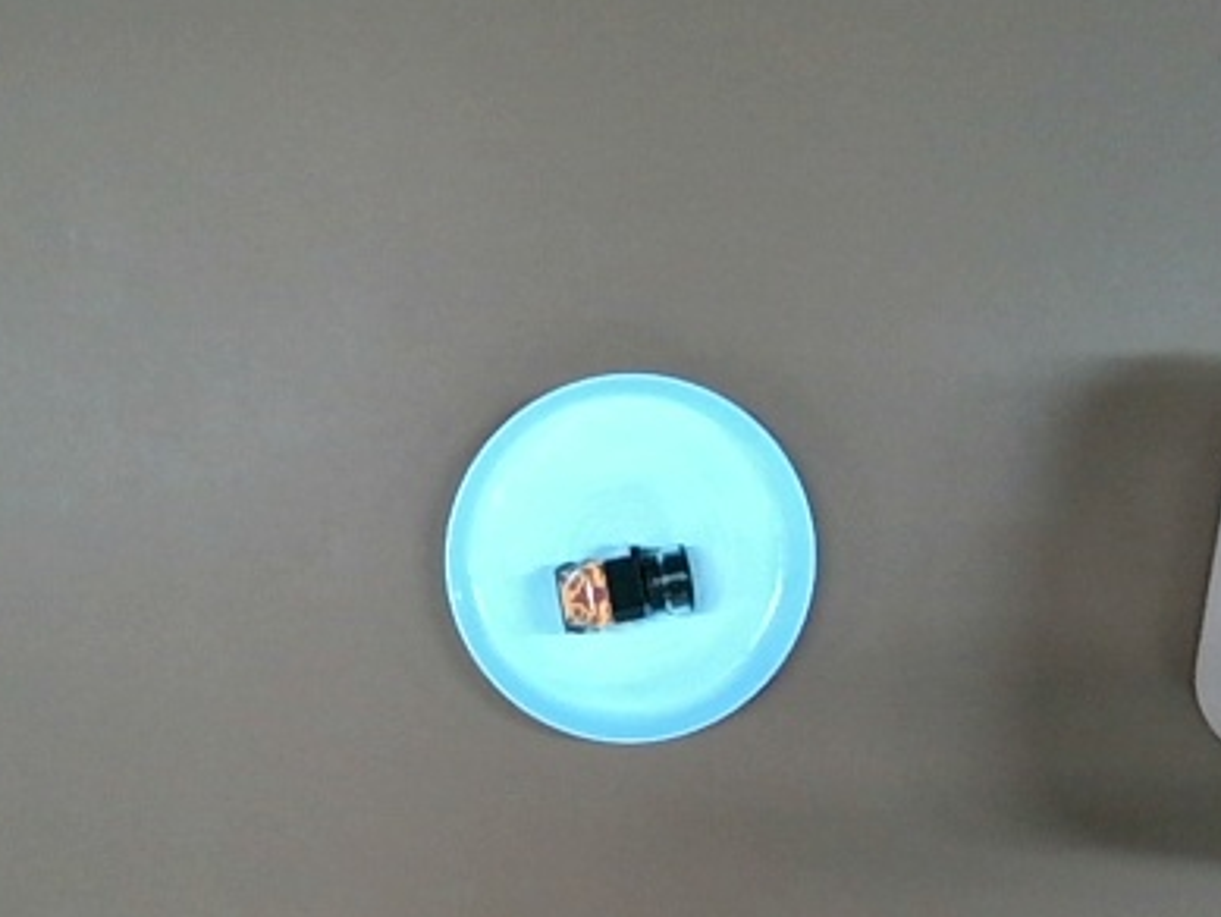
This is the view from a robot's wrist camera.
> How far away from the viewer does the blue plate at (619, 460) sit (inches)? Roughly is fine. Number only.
24
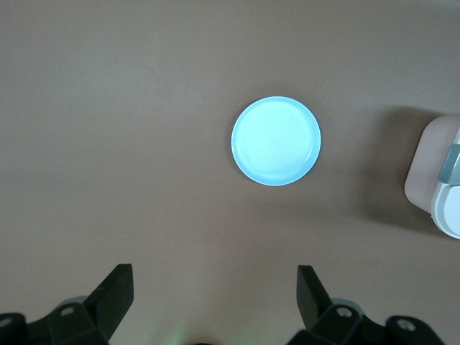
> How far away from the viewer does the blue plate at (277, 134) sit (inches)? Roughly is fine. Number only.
23
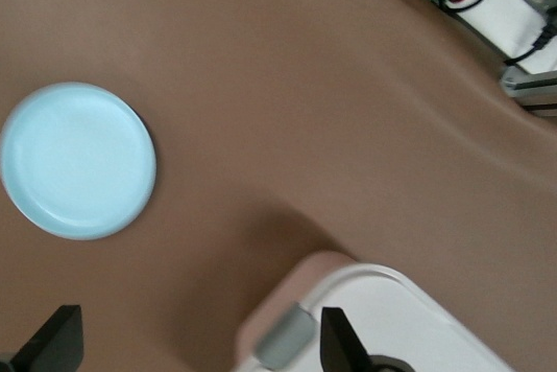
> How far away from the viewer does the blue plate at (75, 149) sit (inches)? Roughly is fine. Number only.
20
